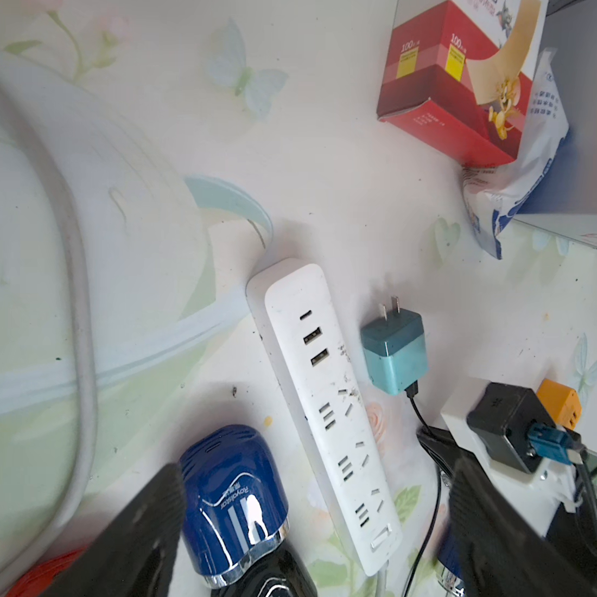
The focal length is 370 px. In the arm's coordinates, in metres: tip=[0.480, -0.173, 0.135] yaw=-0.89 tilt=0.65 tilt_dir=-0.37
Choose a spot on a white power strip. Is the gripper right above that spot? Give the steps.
White power strip: pixel (287, 292)
Going straight down, the gripper lands at: (196, 344)
Offset right in the image ≈ 0.043 m
Offset up in the image ≈ 0.027 m
Image right, in the arm's axes = (cos(yaw), sin(yaw)) = (cos(-0.89), sin(-0.89)) = (0.629, -0.777)
Image up, in the arm's axes = (-sin(yaw), cos(yaw)) = (0.777, 0.629)
Move = offset right * image right + offset up * image up = 0.043 * (0.629, -0.777) + 0.027 * (0.777, 0.629) = (0.048, -0.016) m
Goal = tip + move = (0.480, -0.173) + (0.048, -0.016) = (0.528, -0.189) m
Length of the move = sqrt(0.048^2 + (-0.016)^2) = 0.051 m
Lined up (within 0.02 m)? 0.051 >= 0.02, so no
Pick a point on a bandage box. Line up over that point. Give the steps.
Bandage box: pixel (471, 9)
Going straight down, the gripper lands at: (196, 344)
Offset right in the image ≈ 0.166 m
Offset up in the image ≈ 0.182 m
Image right, in the arm's axes = (cos(yaw), sin(yaw)) = (cos(-0.89), sin(-0.89)) = (0.629, -0.777)
Image up, in the arm's axes = (-sin(yaw), cos(yaw)) = (0.777, 0.629)
Move = offset right * image right + offset up * image up = 0.166 * (0.629, -0.777) + 0.182 * (0.777, 0.629) = (0.246, -0.015) m
Goal = tip + move = (0.480, -0.173) + (0.246, -0.015) = (0.726, -0.188) m
Length of the move = sqrt(0.246^2 + (-0.015)^2) = 0.246 m
Lined up before moving (within 0.02 m)? 0.246 >= 0.02, so no
